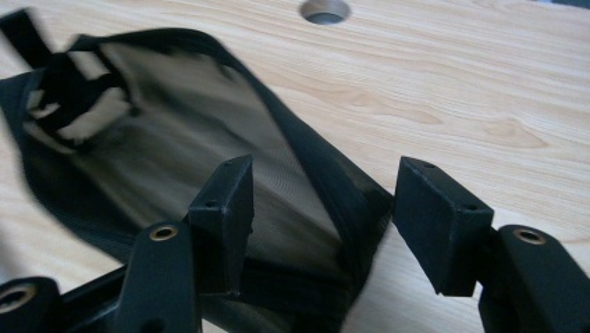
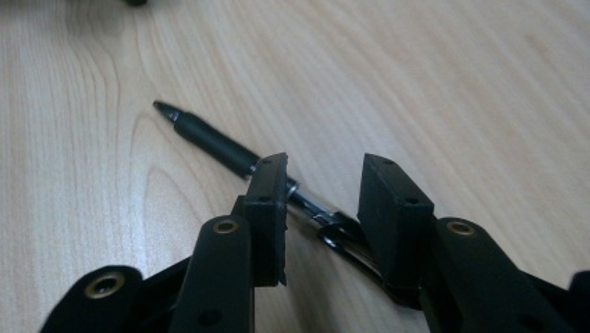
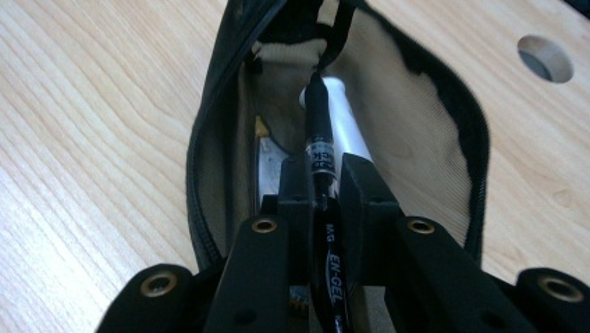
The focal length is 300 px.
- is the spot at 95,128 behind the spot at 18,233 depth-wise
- yes
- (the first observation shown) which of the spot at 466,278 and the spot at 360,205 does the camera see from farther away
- the spot at 360,205
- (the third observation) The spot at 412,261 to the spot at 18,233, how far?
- ~16.3 cm
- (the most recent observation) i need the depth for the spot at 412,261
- ~6.3 cm
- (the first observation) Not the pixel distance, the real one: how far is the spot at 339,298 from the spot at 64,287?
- ~14.1 cm
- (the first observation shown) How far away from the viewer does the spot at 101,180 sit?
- ~19.1 cm
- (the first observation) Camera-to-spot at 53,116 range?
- ~20.4 cm
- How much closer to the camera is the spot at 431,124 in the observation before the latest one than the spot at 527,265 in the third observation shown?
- 2.3 cm
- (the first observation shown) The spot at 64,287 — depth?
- ~15.5 cm
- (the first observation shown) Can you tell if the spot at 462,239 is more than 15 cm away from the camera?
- no
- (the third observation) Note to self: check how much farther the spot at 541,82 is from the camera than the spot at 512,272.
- ~6.6 cm
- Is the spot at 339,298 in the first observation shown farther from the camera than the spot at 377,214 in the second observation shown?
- yes
